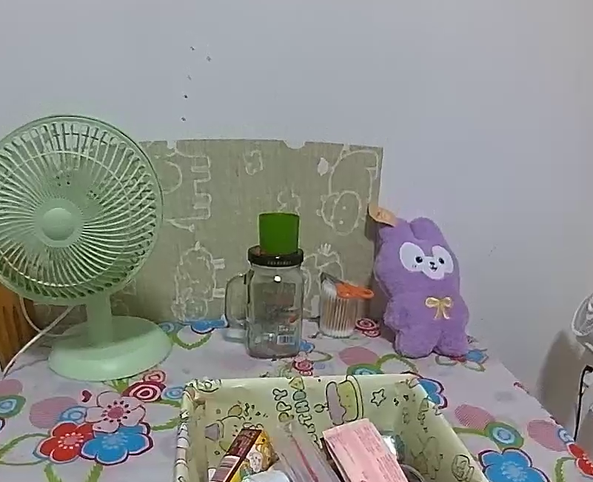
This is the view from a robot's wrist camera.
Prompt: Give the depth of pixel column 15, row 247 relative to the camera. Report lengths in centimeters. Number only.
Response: 40.9

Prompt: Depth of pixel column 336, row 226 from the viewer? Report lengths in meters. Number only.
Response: 0.716

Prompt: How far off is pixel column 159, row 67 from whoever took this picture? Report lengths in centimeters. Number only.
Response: 61.3

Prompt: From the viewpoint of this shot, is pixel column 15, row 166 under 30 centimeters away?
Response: No

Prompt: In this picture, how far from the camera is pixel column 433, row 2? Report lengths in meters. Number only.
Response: 0.662

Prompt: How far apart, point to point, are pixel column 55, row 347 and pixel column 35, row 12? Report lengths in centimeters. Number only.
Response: 51.0

